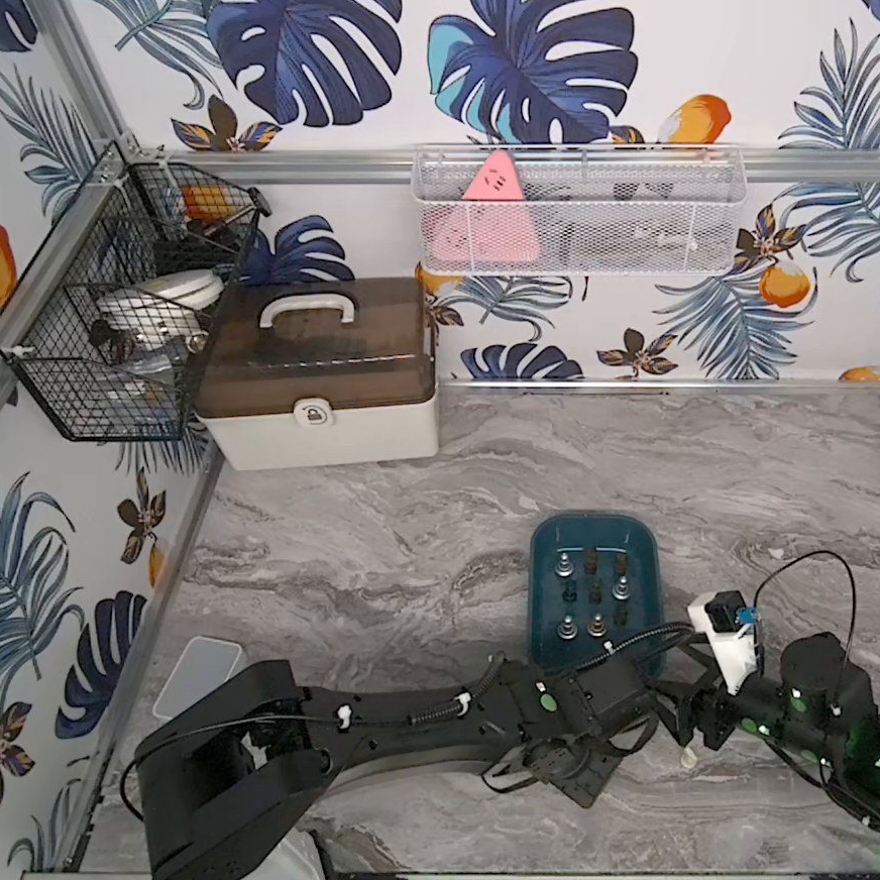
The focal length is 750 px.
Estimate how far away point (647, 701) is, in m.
0.665
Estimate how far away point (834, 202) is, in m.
1.020
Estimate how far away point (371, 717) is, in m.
0.497
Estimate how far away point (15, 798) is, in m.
0.760
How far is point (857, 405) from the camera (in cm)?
122.6
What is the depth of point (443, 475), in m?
1.135
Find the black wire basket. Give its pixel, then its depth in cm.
(105, 325), 86.0 cm
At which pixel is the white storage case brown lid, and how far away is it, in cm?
(311, 371), 104.1 cm
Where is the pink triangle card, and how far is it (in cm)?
(493, 209), 94.2 cm
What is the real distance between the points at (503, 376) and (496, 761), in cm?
80.5
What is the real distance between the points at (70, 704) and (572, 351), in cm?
84.0
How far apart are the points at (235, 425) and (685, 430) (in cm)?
66.3
